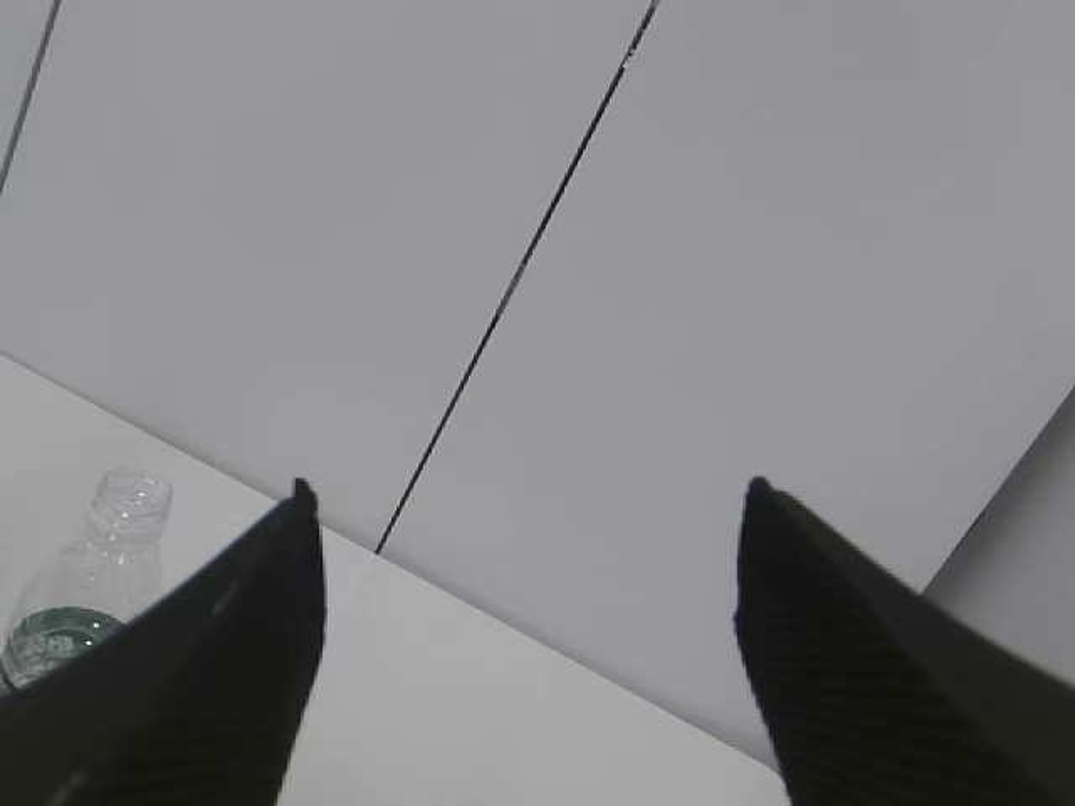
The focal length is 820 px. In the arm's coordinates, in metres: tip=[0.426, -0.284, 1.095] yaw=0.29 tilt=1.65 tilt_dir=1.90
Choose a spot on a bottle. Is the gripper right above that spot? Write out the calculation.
Bottle: pixel (83, 585)
Where the gripper would land: below the picture
Offset right in the picture ≈ -0.103 m
Offset up in the picture ≈ 0.206 m
Picture right, in the arm's axes = (cos(yaw), sin(yaw)) = (cos(0.29), sin(0.29)) = (0.958, 0.286)
Picture up, in the arm's axes = (-sin(yaw), cos(yaw)) = (-0.286, 0.958)
Move = offset right × picture right + offset up × picture up = -0.103 × (0.958, 0.286) + 0.206 × (-0.286, 0.958) = (-0.158, 0.168) m
Target = tip + move = (0.426, -0.284) + (-0.158, 0.168) = (0.268, -0.116) m
Length of the move = √((-0.158)² + 0.168²) = 0.231 m
Lined up (within 0.02 m)? 0.231 ≥ 0.02, so no
